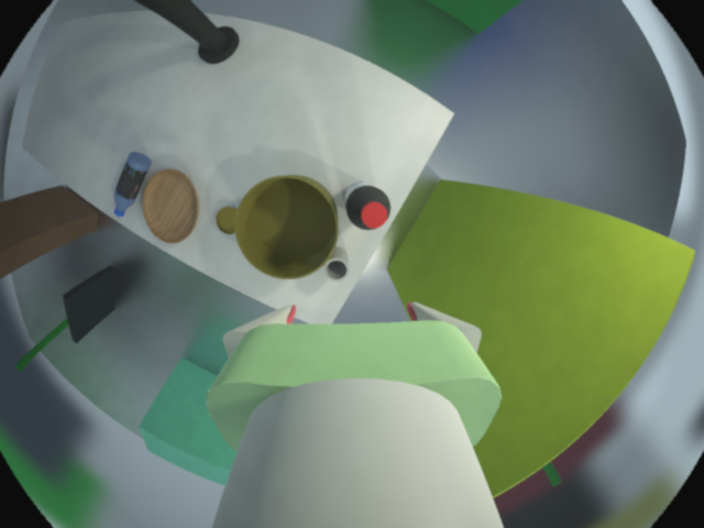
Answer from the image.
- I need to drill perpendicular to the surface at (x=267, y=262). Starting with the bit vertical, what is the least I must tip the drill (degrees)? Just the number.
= 90
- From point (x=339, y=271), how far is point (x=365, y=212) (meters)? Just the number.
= 0.217
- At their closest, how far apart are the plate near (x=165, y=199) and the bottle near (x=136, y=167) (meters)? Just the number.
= 0.015
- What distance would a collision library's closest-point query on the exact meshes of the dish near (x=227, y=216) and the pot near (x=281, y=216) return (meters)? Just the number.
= 0.024
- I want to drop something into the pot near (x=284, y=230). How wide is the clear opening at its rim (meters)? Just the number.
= 0.163
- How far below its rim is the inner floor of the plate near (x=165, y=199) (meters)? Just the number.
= 0.019
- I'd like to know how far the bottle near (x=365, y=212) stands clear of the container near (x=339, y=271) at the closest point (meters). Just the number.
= 0.074
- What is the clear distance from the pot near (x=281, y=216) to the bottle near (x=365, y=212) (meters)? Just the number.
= 0.016
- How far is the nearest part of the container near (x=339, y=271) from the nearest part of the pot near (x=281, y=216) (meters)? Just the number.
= 0.007
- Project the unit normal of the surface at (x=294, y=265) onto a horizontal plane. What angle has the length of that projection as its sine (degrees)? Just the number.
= 89
